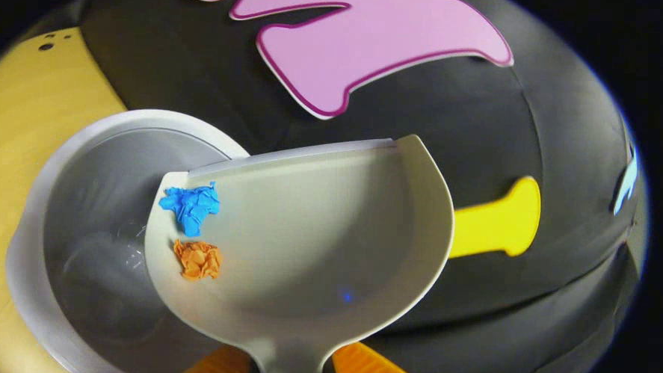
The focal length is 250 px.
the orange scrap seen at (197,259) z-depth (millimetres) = 147
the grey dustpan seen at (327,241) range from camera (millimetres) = 170
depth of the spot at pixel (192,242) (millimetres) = 157
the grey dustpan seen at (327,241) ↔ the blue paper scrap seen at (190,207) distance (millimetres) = 113
